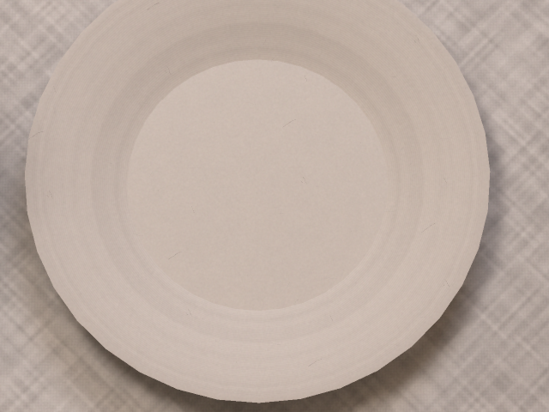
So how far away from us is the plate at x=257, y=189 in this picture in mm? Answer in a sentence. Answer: I'd estimate 982 mm.
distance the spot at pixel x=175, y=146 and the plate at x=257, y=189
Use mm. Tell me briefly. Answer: Straight line: 40 mm.
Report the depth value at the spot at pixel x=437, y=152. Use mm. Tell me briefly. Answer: About 978 mm.
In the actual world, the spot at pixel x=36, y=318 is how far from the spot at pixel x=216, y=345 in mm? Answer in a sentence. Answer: My estimate is 79 mm.
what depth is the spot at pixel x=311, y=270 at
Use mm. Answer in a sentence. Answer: The depth is 973 mm.
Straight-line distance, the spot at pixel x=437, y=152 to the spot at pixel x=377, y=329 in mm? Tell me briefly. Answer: About 82 mm, straight-line.
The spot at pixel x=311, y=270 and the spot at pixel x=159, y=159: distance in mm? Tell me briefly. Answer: About 82 mm apart.
